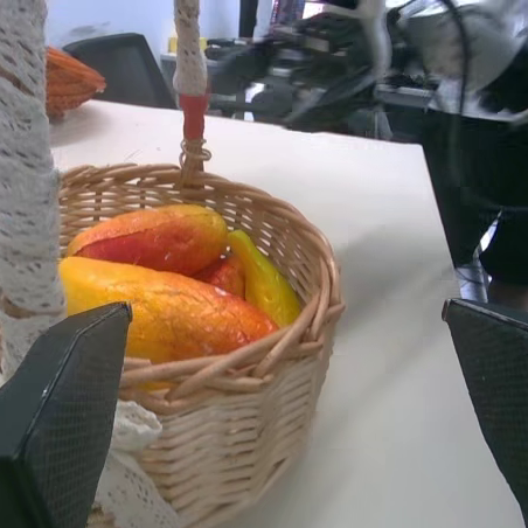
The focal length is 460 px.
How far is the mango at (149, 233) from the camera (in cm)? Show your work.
True size ≈ 7.5 cm
Opposite edges: (95, 225), (224, 245)
Size in the image = sqrt((224 - 95)^2 + (245 - 225)^2) = 131 px
Distance from the camera = focal length * true size / size in the image = 460 * 7.5 / 131 = 26.3 cm
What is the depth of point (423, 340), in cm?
33.4
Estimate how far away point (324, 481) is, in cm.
23.1
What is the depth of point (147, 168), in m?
0.295
